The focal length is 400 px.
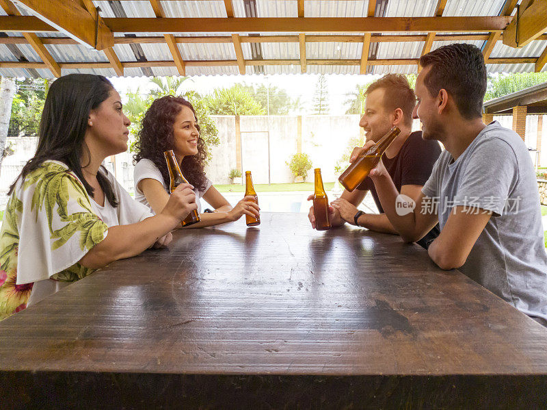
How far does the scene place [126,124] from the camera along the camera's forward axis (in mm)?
1711

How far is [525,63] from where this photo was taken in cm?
413

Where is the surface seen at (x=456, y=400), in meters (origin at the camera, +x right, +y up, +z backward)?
(0.26, -0.27, -0.56)

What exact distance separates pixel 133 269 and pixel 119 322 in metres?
0.46

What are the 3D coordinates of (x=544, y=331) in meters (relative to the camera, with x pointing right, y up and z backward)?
(0.47, -0.22, -0.69)

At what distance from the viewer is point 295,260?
127cm

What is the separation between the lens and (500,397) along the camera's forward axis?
563 mm

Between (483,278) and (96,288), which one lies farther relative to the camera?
(483,278)

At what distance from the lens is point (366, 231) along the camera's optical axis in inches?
75.3

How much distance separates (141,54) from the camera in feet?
13.8

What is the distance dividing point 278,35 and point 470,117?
2968 millimetres

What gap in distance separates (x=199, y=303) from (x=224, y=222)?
4.31 ft

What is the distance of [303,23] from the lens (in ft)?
11.8

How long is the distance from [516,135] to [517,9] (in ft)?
8.97

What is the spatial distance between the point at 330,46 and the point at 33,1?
2712mm

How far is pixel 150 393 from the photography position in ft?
1.86

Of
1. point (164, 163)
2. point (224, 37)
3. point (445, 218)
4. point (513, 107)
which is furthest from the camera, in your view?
point (513, 107)

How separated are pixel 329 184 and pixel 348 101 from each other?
21.1m

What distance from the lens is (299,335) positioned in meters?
0.68

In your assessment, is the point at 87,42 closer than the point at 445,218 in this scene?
No

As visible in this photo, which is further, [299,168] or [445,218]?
[299,168]

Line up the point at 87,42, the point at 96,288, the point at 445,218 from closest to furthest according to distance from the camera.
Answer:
1. the point at 96,288
2. the point at 445,218
3. the point at 87,42

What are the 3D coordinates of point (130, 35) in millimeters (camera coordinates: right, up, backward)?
(-1430, 1701, -4000)
